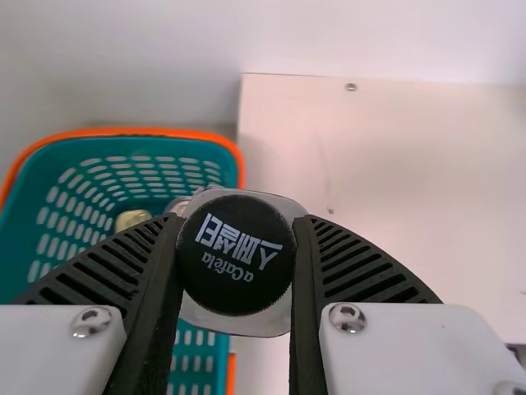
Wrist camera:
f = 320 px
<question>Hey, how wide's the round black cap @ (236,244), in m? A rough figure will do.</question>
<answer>Looks like 0.04 m.</answer>
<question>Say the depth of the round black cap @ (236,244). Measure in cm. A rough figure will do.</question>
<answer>Roughly 10 cm from the viewpoint.</answer>
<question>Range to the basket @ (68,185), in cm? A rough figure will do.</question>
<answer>Approximately 44 cm.</answer>
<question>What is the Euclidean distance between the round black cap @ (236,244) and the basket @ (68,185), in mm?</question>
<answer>About 426 mm apart.</answer>
